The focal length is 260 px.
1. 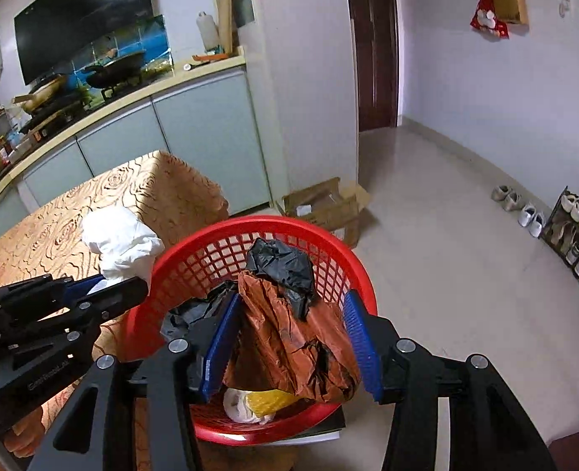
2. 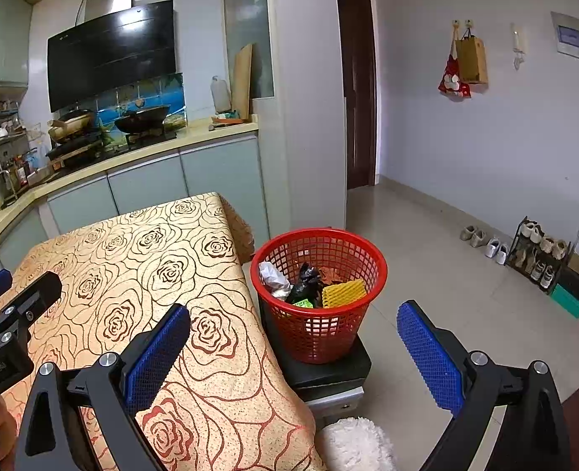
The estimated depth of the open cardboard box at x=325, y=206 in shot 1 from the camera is 38.9 inches.
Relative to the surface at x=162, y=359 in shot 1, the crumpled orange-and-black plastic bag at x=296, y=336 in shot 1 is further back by 1.6 inches.
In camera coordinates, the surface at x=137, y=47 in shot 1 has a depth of 37.3 inches.
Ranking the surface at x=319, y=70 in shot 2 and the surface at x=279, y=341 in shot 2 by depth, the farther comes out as the surface at x=319, y=70 in shot 2.
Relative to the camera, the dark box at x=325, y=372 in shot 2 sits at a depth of 16.2 inches.
